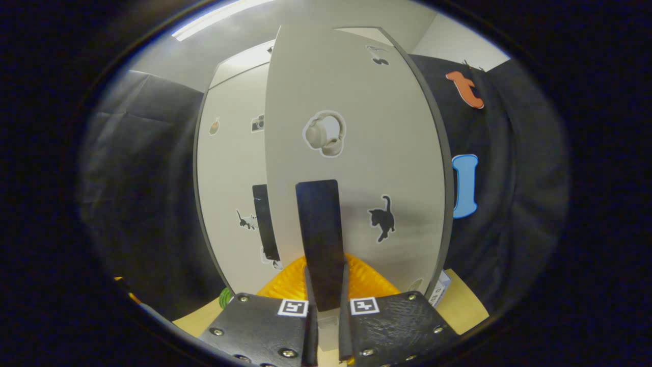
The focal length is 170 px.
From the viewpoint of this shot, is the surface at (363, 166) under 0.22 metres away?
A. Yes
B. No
A
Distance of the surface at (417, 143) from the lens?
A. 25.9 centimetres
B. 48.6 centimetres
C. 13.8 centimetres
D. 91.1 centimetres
C
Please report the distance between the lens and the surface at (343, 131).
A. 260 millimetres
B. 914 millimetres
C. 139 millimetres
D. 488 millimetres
C
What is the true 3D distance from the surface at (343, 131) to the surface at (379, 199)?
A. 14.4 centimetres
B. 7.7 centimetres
B
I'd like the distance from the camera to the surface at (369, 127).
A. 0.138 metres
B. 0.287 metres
A
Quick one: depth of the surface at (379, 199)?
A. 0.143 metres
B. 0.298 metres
A
